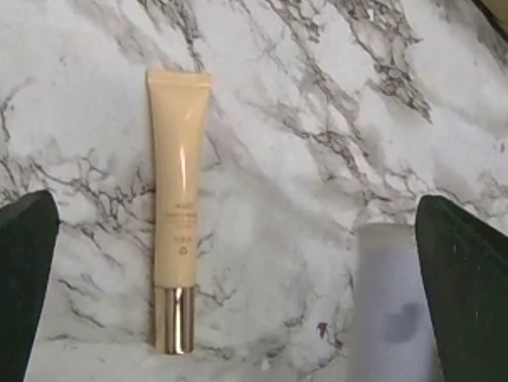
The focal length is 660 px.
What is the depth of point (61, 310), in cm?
26.8
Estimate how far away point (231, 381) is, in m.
0.324
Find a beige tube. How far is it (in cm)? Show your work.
Location: (179, 95)
Edges: (179, 73), (179, 354)
Size in pixels = 354 − 73 = 281 px
True size ≈ 12.6 cm
Distance = focal length × true size ÷ size in pixels = 660 × 12.6 ÷ 281 = 29.6 cm
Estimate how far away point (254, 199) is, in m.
0.344
